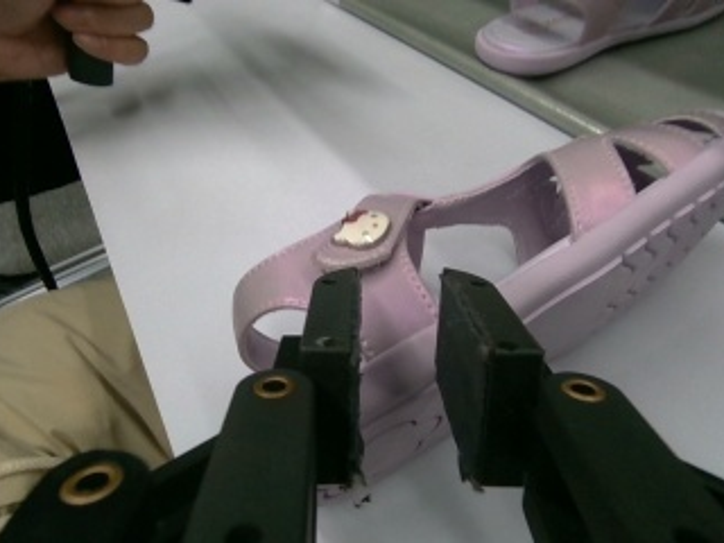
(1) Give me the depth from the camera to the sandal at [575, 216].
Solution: 12.3 cm
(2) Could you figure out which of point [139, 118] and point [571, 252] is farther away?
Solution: point [139, 118]
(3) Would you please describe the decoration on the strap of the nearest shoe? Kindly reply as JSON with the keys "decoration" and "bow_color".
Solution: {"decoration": "white cat face", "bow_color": "red"}
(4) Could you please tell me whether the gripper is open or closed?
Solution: The gripper is open, with a gap between its two jaws.
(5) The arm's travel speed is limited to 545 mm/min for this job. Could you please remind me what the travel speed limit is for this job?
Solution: 545 mm/min
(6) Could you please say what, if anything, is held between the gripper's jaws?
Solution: Nothing appears to be held between the jaws, though they are close to a pink sandal.
